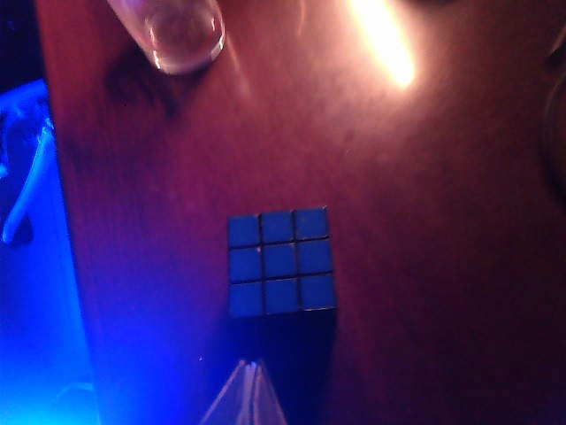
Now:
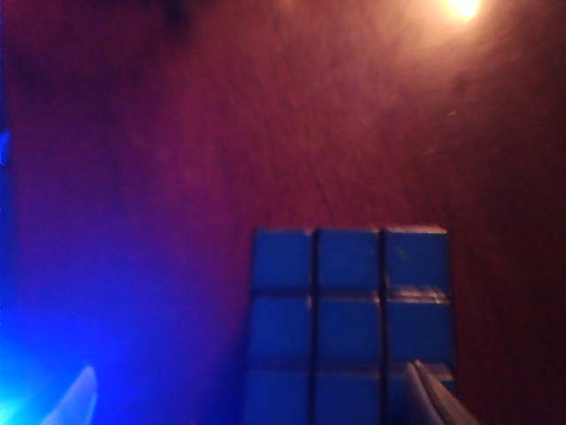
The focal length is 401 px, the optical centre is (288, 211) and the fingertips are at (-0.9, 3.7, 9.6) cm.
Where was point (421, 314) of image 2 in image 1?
[314, 246]
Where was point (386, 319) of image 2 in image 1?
[297, 252]
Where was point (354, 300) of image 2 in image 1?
[281, 245]
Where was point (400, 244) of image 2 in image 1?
[302, 215]
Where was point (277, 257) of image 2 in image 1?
[240, 230]
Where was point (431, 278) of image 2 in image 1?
[318, 229]
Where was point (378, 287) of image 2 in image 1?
[292, 237]
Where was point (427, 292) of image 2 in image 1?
[316, 236]
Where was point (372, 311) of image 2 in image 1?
[290, 249]
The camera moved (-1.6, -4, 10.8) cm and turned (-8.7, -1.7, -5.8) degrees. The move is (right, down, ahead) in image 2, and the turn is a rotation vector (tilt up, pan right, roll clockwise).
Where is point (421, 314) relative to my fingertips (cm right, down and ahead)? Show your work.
Same point in image 1: (314, 246)
Lens distortion: small
Without the rotation = (314, 246) rotated by (8.7, 1.7, 5.8) degrees = (325, 188)
Parallax in y = 188 - 314 = -126 px
Pixels from centre = 188 - 211 = -23 px
Depth = (focal length · move down - pixels from centre · move ahead) / parallax = (401 · (-4) - (-23) · 10.8) / (-126) = (-1604 - (-248.4)) / (-126) = -1355.6 / (-126) = 10.8 cm
Right of the camera = (x - centre x) · depth / focal length = (421 - 288) · 10.8 / 401 = 3.6 cm
Down from the camera = (y - centre y) · depth / focal length = (314 - 211) · 10.8 / 401 = 2.8 cm
Offset = (right, down, depth) - fingertips = (3.6, 2.8, 10.8) - (-0.9, 3.7, 9.6) = (4.5, -0.9, 1.2) cm
Between the fingers? no
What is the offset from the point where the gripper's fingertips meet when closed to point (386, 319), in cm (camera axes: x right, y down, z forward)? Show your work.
Same point in image 1: (297, 252)
Lens distortion: small
Without the rotation = (297, 252) rotated by (8.7, 1.7, 5.8) degrees = (308, 192)
Parallax in y = 192 - 319 = -127 px
Pixels from centre = 192 - 211 = -19 px
Depth = (focal length · move down - pixels from centre · move ahead) / parallax = (401 · (-4) - (-19) · 10.8) / (-127) = (-1604 - (-205.2)) / (-127) = -1398.8 / (-127) = 11.0 cm
Right of the camera = (x - centre x) · depth / focal length = (386 - 288) · 11.0 / 401 = 2.7 cm
Down from the camera = (y - centre y) · depth / focal length = (319 - 211) · 11.0 / 401 = 3.0 cm
Offset = (right, down, depth) - fingertips = (2.7, 3.0, 11.0) - (-0.9, 3.7, 9.6) = (3.6, -0.7, 1.4) cm
Between the fingers? no
